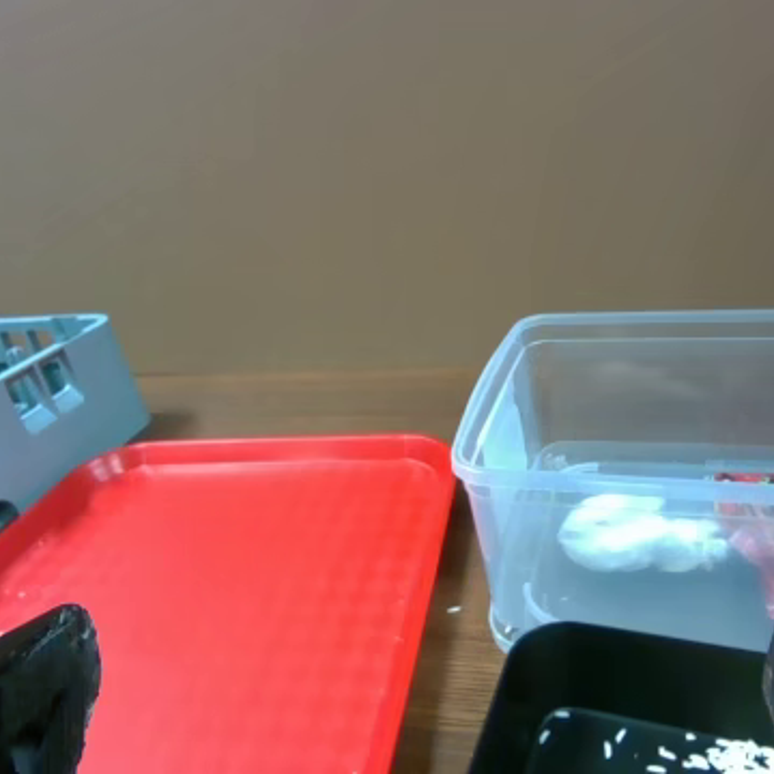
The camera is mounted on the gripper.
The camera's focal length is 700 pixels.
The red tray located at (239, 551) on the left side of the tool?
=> yes
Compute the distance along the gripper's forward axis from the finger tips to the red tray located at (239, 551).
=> Approximately 26.9 cm.
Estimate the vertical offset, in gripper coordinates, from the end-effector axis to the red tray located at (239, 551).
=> Down 19.6 cm.
